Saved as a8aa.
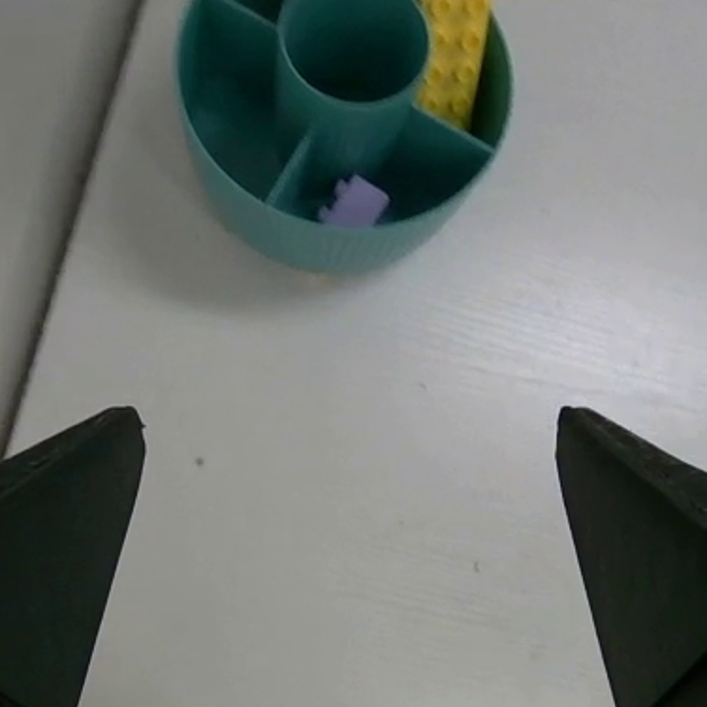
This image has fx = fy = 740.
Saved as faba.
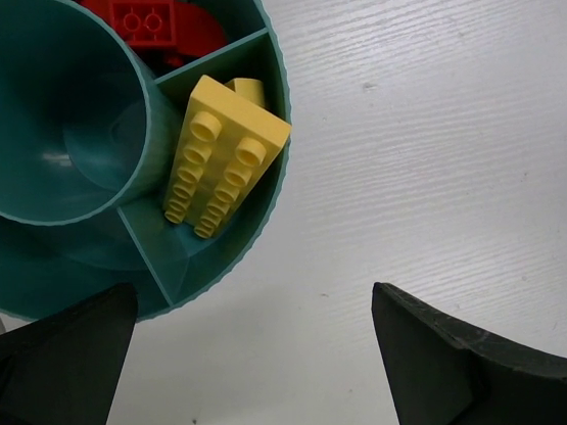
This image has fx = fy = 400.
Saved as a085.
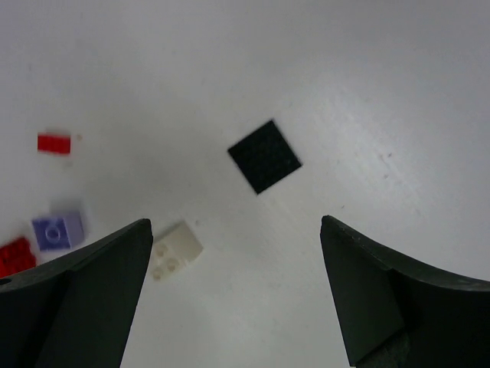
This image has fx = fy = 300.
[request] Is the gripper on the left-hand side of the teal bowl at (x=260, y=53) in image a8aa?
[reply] Nope
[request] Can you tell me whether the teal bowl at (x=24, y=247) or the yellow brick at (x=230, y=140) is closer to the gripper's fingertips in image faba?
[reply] yellow brick
